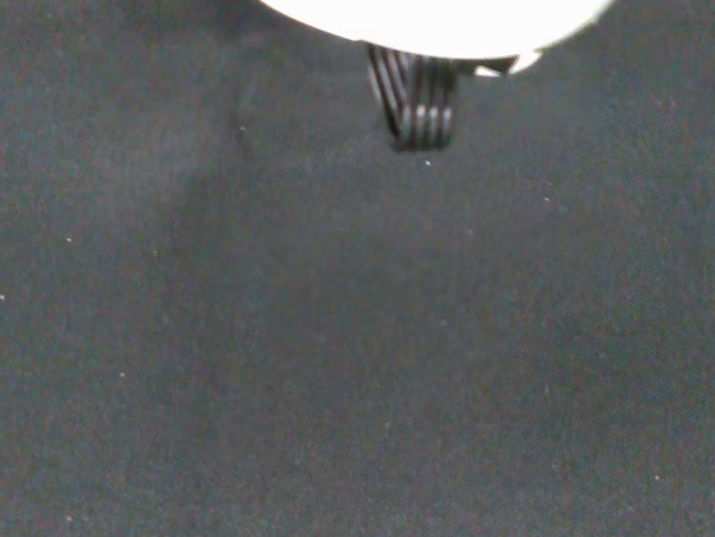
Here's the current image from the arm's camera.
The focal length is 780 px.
Distance of point (22, 402) relative to point (647, 272)?
A) 253 mm
B) 80 mm
C) 45 mm
D) 143 mm
Answer: D) 143 mm
Tell me the distance from the viewpoint to point (461, 114).
A) 184 mm
B) 271 mm
Answer: A) 184 mm
Could you estimate how far point (22, 402) is from the camera?
A) 85 mm
B) 809 mm
C) 381 mm
D) 180 mm
Answer: D) 180 mm
Where along the depth axis is point (207, 386), counting from the camera?
A) 113 mm
B) 72 mm
C) 176 mm
D) 275 mm
Answer: C) 176 mm
